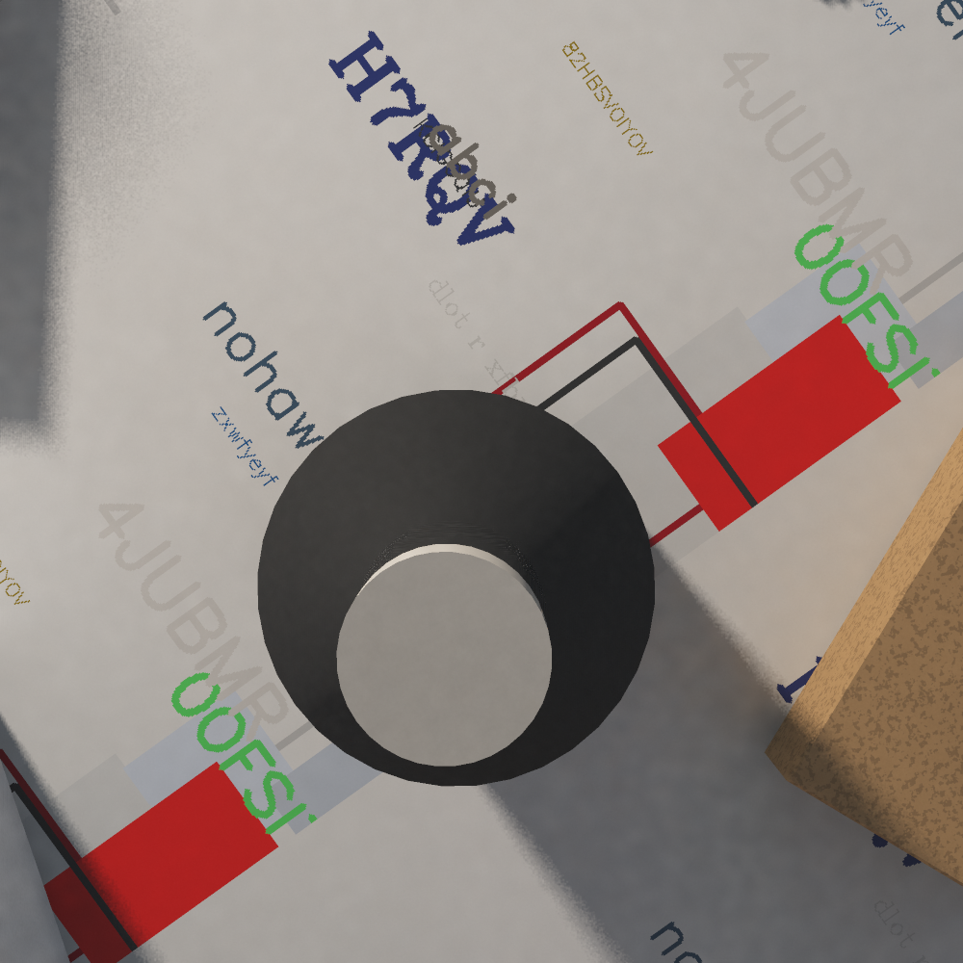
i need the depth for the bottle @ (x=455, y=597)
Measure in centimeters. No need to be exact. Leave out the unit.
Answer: 31
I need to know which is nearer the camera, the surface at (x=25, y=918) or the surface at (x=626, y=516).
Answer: surface at (x=626, y=516)
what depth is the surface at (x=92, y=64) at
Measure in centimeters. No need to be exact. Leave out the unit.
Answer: 61
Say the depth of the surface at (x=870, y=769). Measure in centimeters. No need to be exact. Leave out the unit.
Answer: 56
